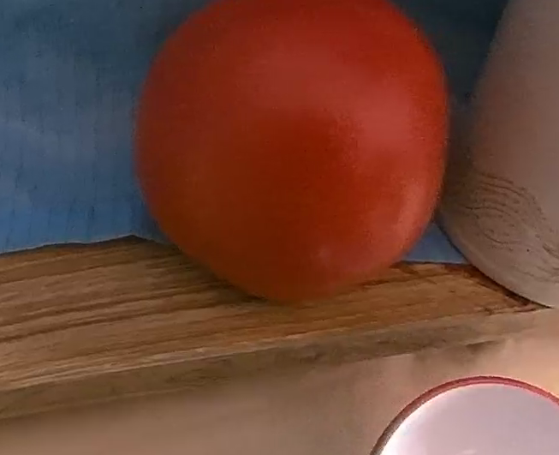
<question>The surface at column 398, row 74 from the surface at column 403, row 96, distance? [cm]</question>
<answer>Straight line: 0.5 cm.</answer>
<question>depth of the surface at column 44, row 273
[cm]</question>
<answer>14.7 cm or so.</answer>
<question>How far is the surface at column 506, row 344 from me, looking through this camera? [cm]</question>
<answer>20.6 cm, roughly.</answer>
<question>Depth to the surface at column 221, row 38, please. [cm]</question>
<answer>It's about 12.2 cm away.</answer>
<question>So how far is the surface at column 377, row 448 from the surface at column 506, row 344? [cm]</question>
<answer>The distance is about 9.0 cm.</answer>
